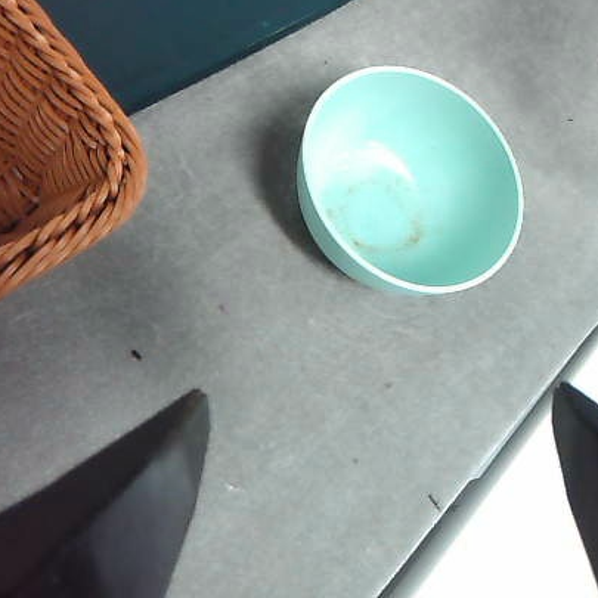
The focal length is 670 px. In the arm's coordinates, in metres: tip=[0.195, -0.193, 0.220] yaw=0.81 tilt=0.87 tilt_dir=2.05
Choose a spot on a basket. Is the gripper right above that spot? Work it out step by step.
Basket: pixel (33, 158)
Where the gripper would land: (218, 501)
Offset right in the picture ≈ -0.096 m
Offset up in the picture ≈ 0.131 m
Picture right, in the arm's axes = (cos(yaw), sin(yaw)) = (cos(0.81), sin(0.81)) = (0.689, 0.724)
Picture up, in the arm's axes = (-sin(yaw), cos(yaw)) = (-0.724, 0.689)
Move = offset right × picture right + offset up × picture up = -0.096 × (0.689, 0.724) + 0.131 × (-0.724, 0.689) = (-0.161, 0.021) m
Goal = tip + move = (0.195, -0.193) + (-0.161, 0.021) = (0.034, -0.172) m
Distance to move = √((-0.161)² + 0.021²) = 0.162 m
Lined up (within 0.02 m)? 0.162 ≥ 0.02, so no
